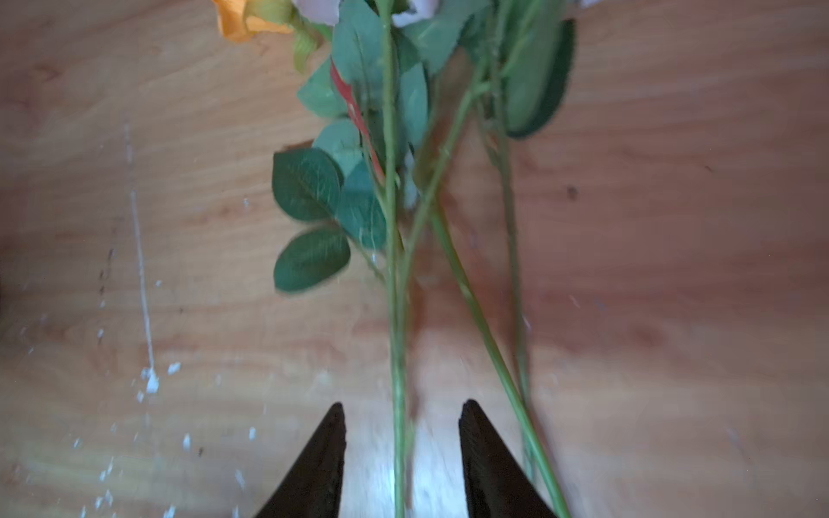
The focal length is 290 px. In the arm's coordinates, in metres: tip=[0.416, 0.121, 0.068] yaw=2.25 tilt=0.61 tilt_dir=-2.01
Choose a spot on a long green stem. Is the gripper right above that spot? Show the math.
Long green stem: pixel (398, 436)
Going straight down, the gripper lands at: (431, 368)
Gap right in the picture ≈ -0.017 m
Gap up in the picture ≈ -0.032 m
Picture right, in the arm's axes = (cos(yaw), sin(yaw)) = (cos(2.25), sin(2.25)) = (-0.628, 0.778)
Picture up, in the arm's axes = (-sin(yaw), cos(yaw)) = (-0.778, -0.628)
Move = gap right × picture right + gap up × picture up = -0.017 × (-0.628, 0.778) + (-0.032) × (-0.778, -0.628) = (0.036, 0.007) m
New position = tip + move = (0.416, 0.121) + (0.036, 0.007) = (0.452, 0.128) m
Distance to move = √(0.036² + 0.007²) = 0.037 m
Lined up (within 0.02 m)? 0.037 ≥ 0.02, so no
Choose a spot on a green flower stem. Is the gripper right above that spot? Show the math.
Green flower stem: pixel (438, 220)
Going straight down, the gripper lands at: (431, 368)
Gap right in the picture ≈ 0.006 m
Gap up in the picture ≈ 0.067 m
Picture right, in the arm's axes = (cos(yaw), sin(yaw)) = (cos(2.25), sin(2.25)) = (-0.628, 0.778)
Picture up, in the arm's axes = (-sin(yaw), cos(yaw)) = (-0.778, -0.628)
Move = gap right × picture right + gap up × picture up = 0.006 × (-0.628, 0.778) + 0.067 × (-0.778, -0.628) = (-0.056, -0.037) m
New position = tip + move = (0.416, 0.121) + (-0.056, -0.037) = (0.360, 0.084) m
Distance to move = √((-0.056)² + (-0.037)²) = 0.067 m
Lined up (within 0.02 m)? 0.067 ≥ 0.02, so no
